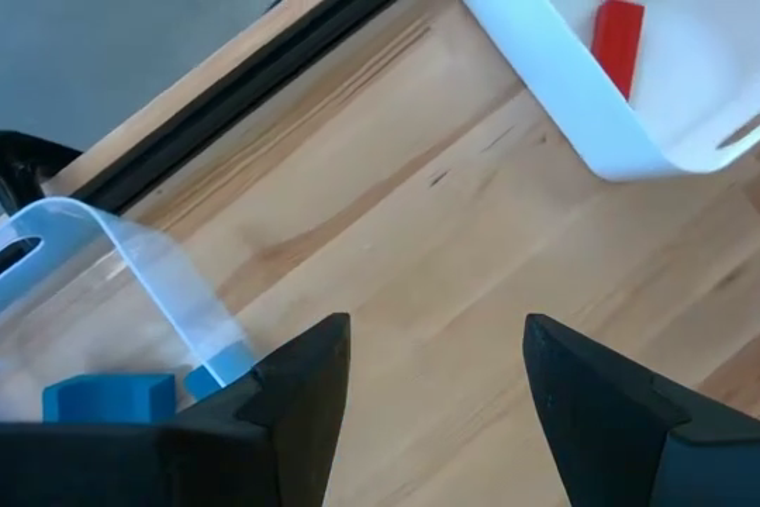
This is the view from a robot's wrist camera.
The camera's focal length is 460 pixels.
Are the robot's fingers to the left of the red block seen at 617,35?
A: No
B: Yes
B
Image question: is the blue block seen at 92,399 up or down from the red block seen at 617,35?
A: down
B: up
A
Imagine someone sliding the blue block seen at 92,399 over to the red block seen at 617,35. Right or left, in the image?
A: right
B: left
A
